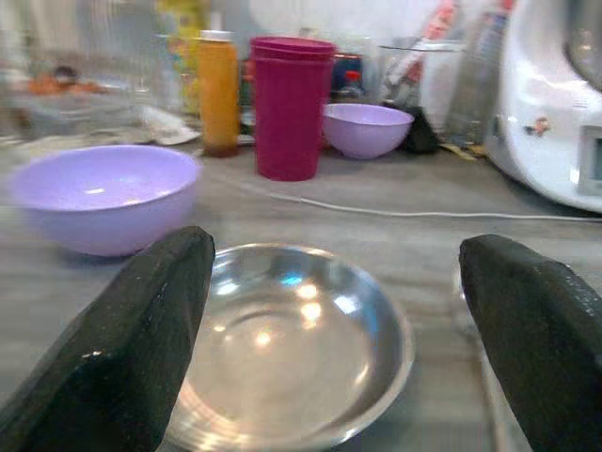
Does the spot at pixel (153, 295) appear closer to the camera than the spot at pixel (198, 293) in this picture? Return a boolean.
true
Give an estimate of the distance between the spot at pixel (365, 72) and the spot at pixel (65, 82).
Roughly 51.2cm in a straight line.
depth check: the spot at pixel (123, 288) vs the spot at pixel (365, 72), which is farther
The spot at pixel (365, 72) is further away.
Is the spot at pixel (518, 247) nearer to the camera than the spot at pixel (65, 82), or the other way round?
The spot at pixel (518, 247) sits closer.
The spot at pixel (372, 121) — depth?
That's 62.8cm.
